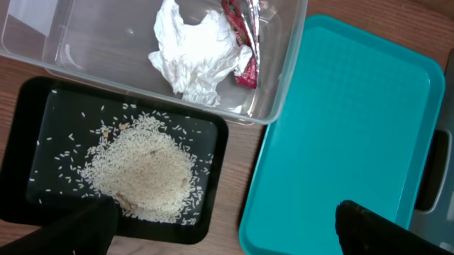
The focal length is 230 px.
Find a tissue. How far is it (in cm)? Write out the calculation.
Position in the image: (201, 54)
Endpoints: (158, 45), (246, 67)
Size in the image = √((246 − 158)² + (67 − 45)²) = 91 px
Real size ≈ 12.6 cm
Distance from the camera = focal length × real size ÷ size in the image = 230 × 12.6 ÷ 91 = 31.8 cm
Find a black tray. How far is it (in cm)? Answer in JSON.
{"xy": [47, 114], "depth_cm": 32.2}
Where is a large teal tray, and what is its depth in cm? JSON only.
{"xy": [349, 135], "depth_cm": 40.2}
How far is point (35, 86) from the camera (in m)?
0.299
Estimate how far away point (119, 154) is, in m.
0.339
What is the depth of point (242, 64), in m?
0.319
